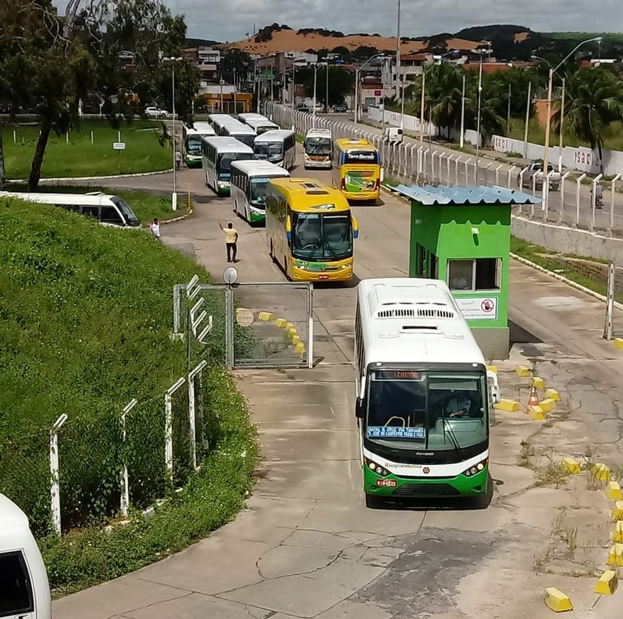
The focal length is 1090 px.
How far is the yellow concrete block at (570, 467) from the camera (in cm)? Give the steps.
Edges: (560, 466), (580, 466)
True size ~ 30.2 cm
Size in pixels = 580 - 560 = 20 px
Distance = focal length * true size / size in pixels = 1090 * 30.2 / 20 = 1645.9 cm
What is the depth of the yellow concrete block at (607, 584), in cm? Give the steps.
Edges: (607, 569), (607, 595)
True size ~ 28.6 cm
Size in pixels = 595 - 569 = 26 px
Distance = focal length * true size / size in pixels = 1090 * 28.6 / 26 = 1199.0 cm
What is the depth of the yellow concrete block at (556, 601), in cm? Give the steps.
Edges: (544, 591), (572, 610)
True size ~ 36.7 cm
Size in pixels = sqrt((572 - 544)**2 + (610 - 591)**2) = 34 px
Distance = focal length * true size / size in pixels = 1090 * 36.7 / 34 = 1176.6 cm
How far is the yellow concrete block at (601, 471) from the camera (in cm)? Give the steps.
Edges: (601, 463), (601, 482)
True size ~ 28.3 cm
Size in pixels = 482 - 463 = 19 px
Distance = focal length * true size / size in pixels = 1090 * 28.3 / 19 = 1623.5 cm
